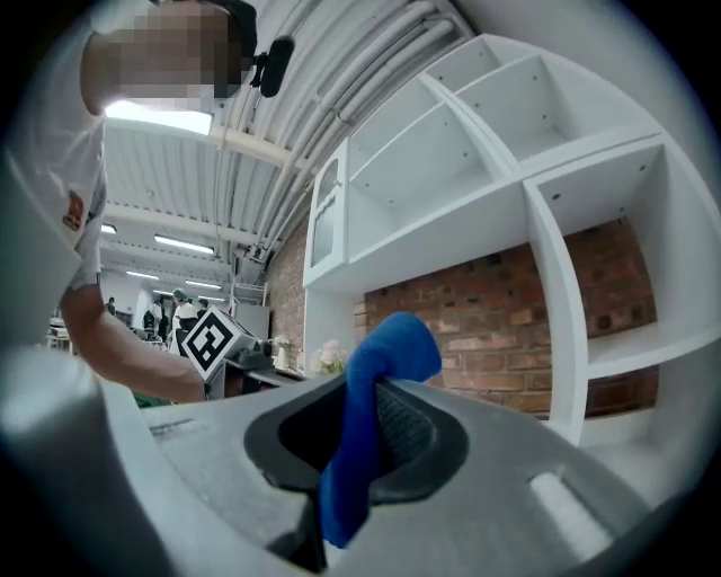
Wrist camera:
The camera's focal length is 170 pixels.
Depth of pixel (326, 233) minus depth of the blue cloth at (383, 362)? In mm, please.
512 millimetres
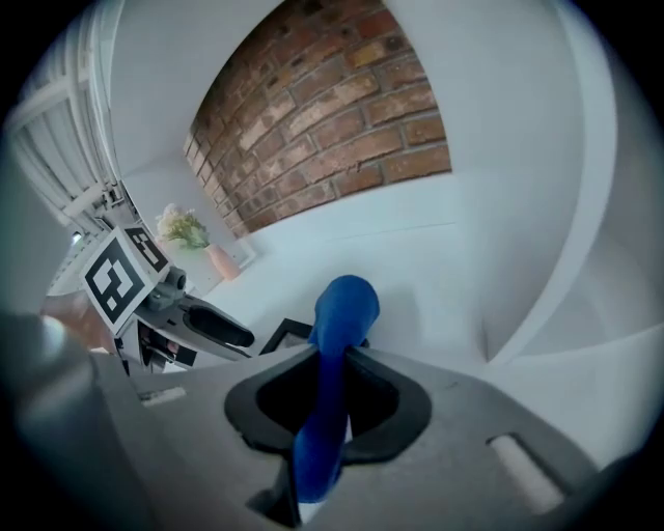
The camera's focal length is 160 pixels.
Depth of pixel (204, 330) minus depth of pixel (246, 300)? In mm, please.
-142 millimetres
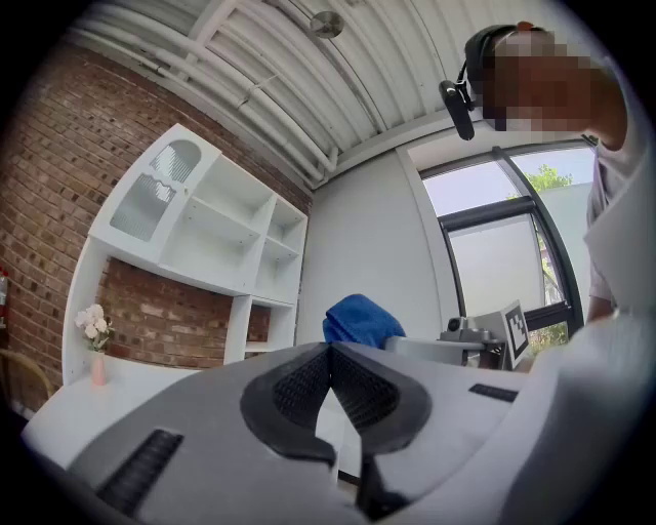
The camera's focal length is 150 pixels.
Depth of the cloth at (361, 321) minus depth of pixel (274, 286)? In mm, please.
-914 millimetres
